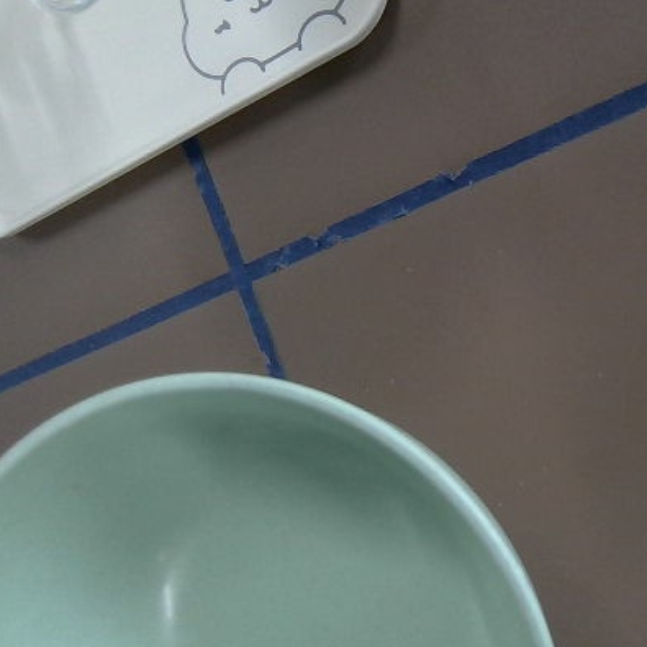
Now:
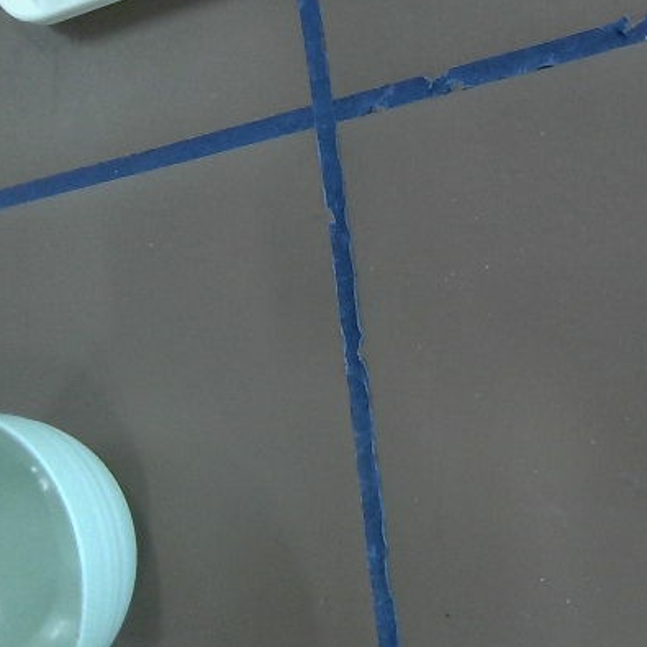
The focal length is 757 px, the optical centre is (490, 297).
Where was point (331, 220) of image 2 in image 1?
[266, 361]
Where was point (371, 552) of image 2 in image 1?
hidden
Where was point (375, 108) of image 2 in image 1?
[279, 267]
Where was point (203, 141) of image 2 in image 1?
[154, 311]
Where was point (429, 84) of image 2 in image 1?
[315, 241]
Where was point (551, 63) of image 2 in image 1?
[403, 212]
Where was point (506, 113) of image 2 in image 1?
[379, 257]
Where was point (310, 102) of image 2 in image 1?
[227, 268]
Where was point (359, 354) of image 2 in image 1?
hidden
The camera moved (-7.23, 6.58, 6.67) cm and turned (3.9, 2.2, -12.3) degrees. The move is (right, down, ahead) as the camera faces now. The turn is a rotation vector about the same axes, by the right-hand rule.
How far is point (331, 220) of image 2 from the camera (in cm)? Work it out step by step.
Same point in image 1: (266, 361)
Lens distortion: small
With the camera's turn undone = (266, 361) rotated by (-3.9, -2.2, 12.3) degrees = (219, 361)
Parallax in y = 361 - 220 = 141 px
Pixels from centre = 361 - 297 = 64 px
Depth = (focal length × move down - pixels from centre × move ahead) / parallax = (757 × 6.58 - 64 × 6.67) / 141 = (4981.06 - 426.88) / 141 = 4554.18 / 141 = 32.3 cm
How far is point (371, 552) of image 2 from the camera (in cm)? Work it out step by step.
Same point in image 1: hidden, so can't triangulate
Depth by eye ≈ 31.6 cm
